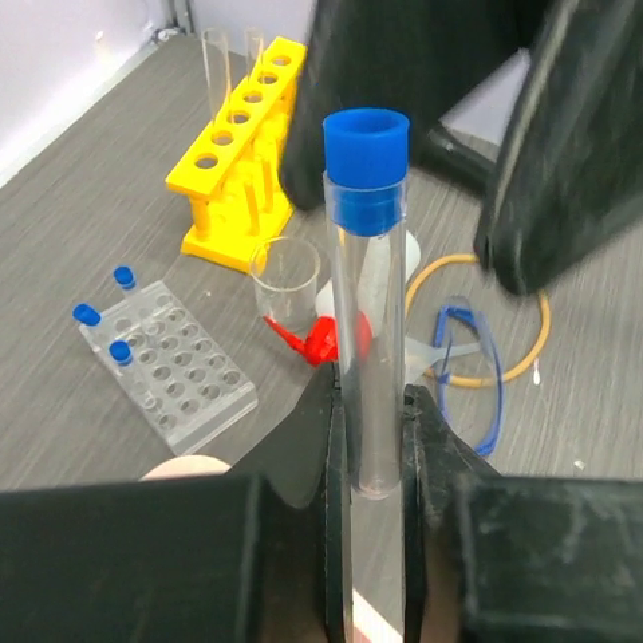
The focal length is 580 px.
Operator: Which way does the blue cap @ (367, 130) need to move relative to the camera to reach the yellow tube rack @ (225, 173), farther or closer?
Robot: Farther
Operator: Hey, quick question: would the blue cap @ (367, 130) be narrow enough for the gripper if the fingers open to 3 centimeters?
Robot: Yes
Operator: Horizontal direction for moving the blue cap @ (367, 130) to the yellow tube rack @ (225, 173)? (left/right)
Robot: Left
